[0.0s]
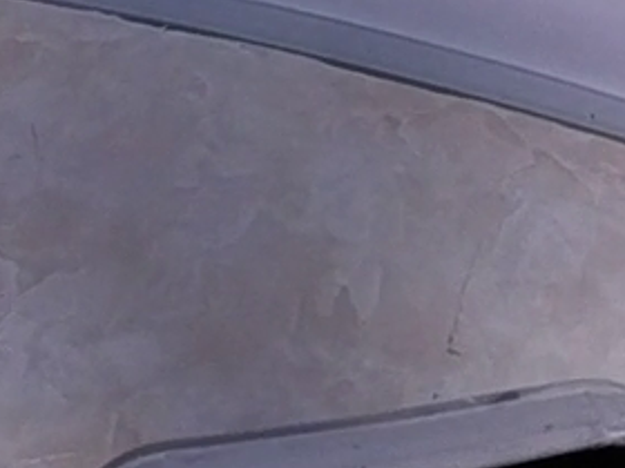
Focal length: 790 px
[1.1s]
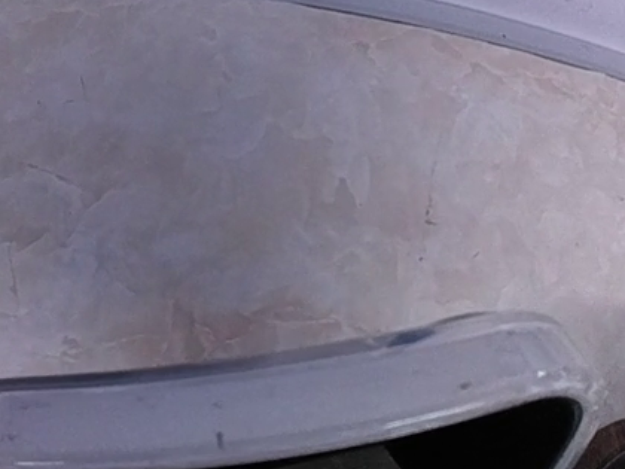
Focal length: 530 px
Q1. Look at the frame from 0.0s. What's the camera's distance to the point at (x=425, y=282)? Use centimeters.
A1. The depth is 25.2 cm.

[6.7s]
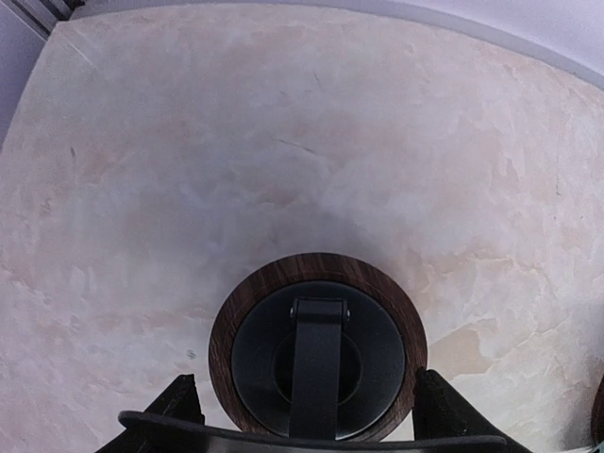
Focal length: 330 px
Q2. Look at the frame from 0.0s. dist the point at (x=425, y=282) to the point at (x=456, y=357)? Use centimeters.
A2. Close to 2.7 cm.

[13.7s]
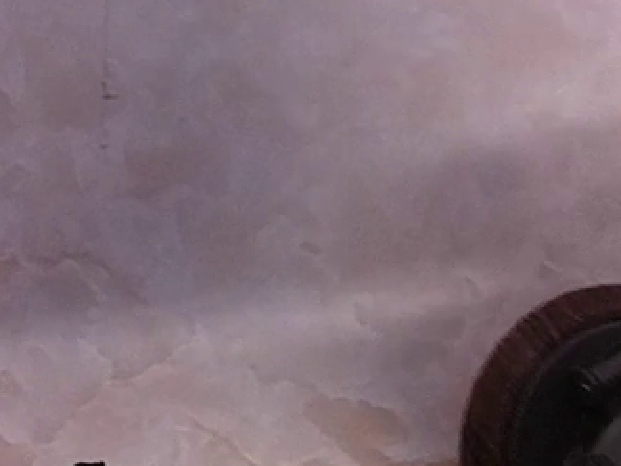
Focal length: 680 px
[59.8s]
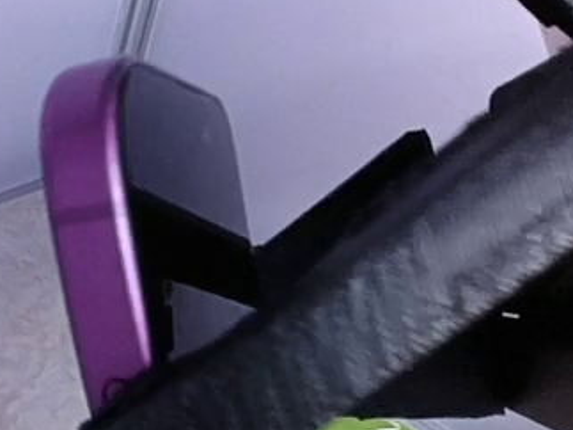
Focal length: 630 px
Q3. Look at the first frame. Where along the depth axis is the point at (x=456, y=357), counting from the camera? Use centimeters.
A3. That's 24.3 cm.

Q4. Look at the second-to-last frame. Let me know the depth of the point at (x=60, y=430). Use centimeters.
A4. About 17.4 cm from the camera.

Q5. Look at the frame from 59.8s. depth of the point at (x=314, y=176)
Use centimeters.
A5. Somewhere near 68.5 cm.

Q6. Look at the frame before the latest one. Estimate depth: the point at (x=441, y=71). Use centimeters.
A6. 20.2 cm, roughly.

